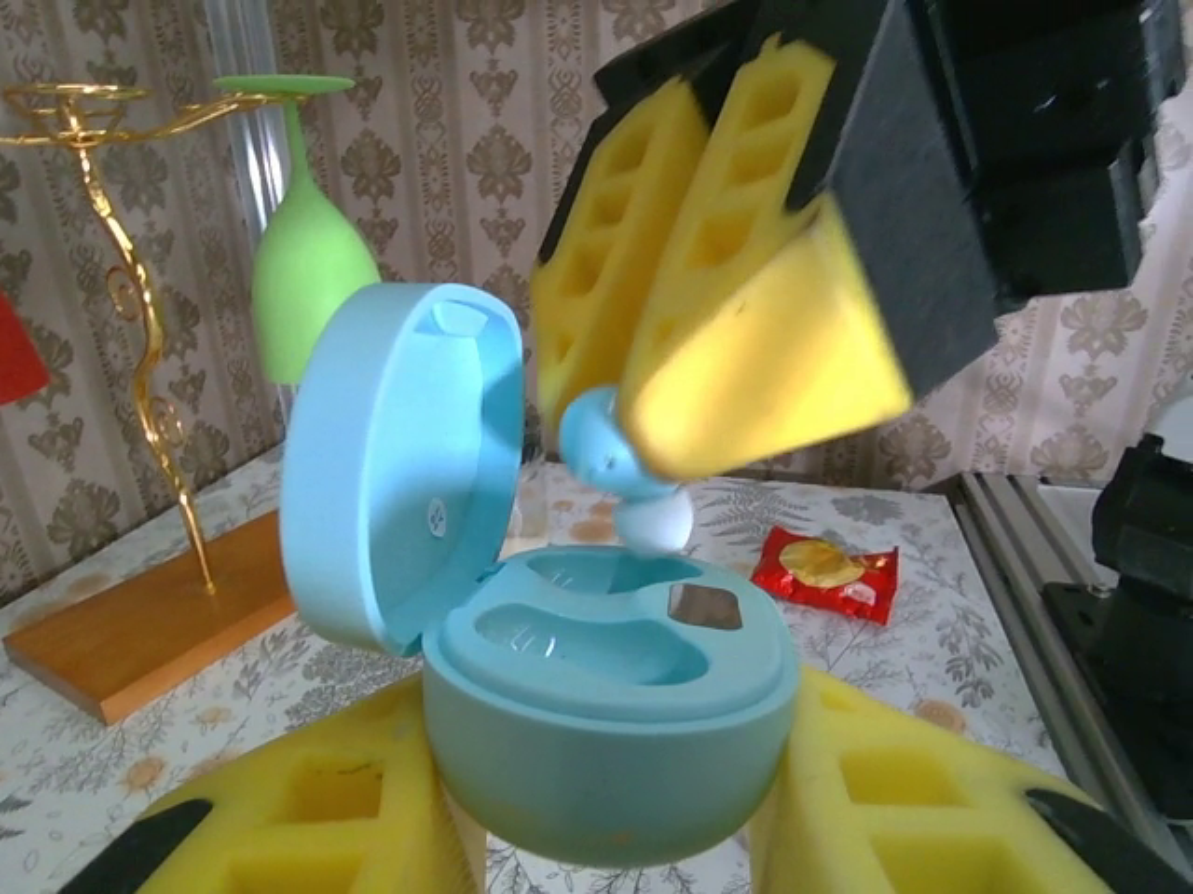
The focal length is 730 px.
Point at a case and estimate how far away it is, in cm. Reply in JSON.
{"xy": [616, 708], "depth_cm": 6.0}
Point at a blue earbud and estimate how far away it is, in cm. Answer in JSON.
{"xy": [634, 500], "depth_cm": 10.4}
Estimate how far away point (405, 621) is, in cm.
7.7
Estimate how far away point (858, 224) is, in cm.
8.9
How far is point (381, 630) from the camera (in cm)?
6.8
